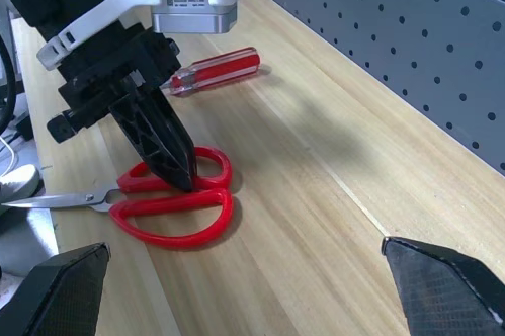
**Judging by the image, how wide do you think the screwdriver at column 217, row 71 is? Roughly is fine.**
24 millimetres

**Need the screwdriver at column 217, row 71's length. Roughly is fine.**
85 millimetres

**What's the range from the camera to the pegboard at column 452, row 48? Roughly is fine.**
270 millimetres

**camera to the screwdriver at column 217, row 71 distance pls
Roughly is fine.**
349 millimetres

